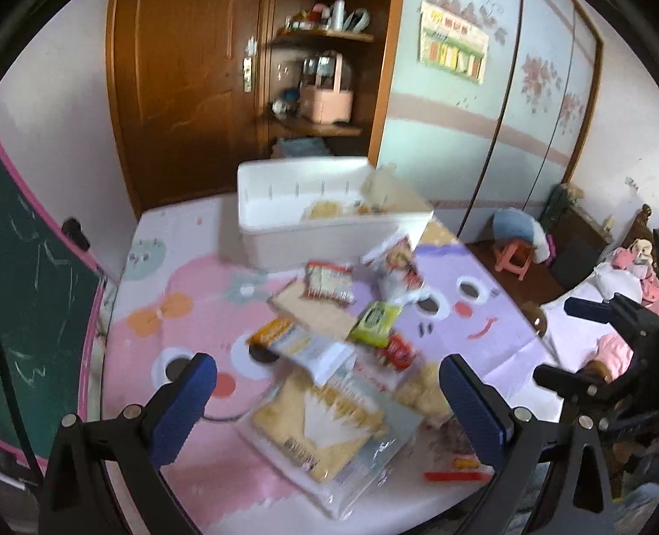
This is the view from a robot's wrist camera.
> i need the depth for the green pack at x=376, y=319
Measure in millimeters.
325
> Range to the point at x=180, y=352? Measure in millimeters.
285
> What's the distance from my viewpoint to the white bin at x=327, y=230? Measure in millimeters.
374
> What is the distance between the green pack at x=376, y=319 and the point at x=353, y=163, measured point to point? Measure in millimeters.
383
